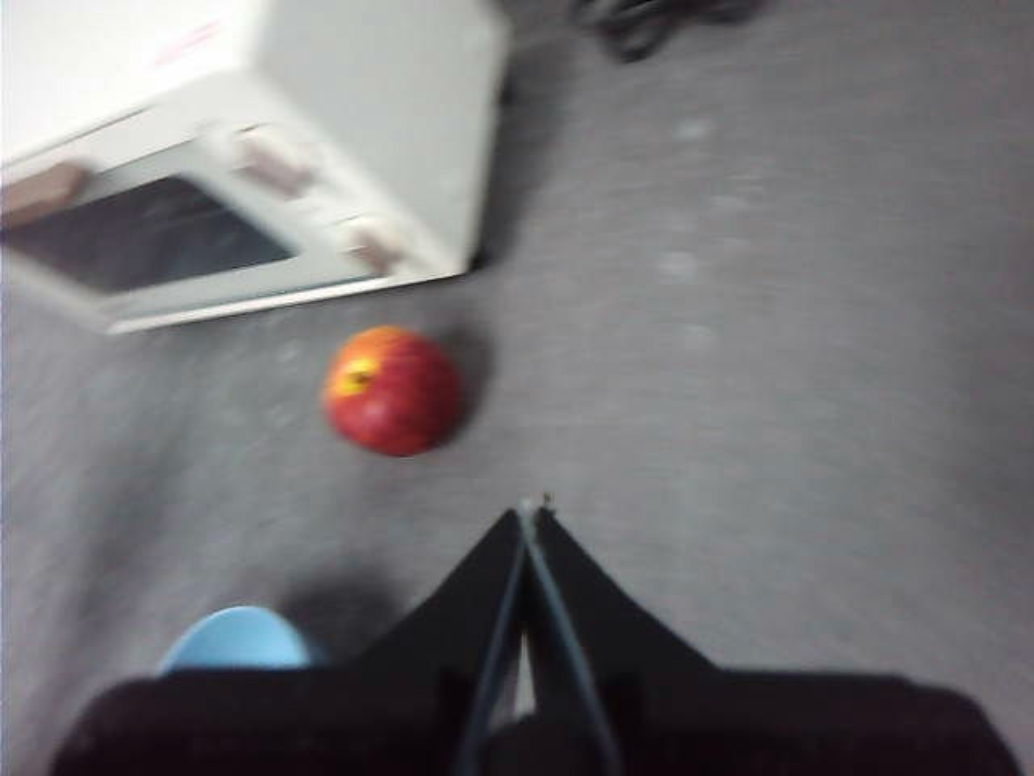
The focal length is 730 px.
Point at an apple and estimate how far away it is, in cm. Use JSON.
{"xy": [393, 392], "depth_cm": 39.0}
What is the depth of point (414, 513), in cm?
43.4
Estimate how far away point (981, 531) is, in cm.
29.5
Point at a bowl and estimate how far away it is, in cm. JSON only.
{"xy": [235, 639], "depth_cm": 40.7}
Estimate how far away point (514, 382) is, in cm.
43.8
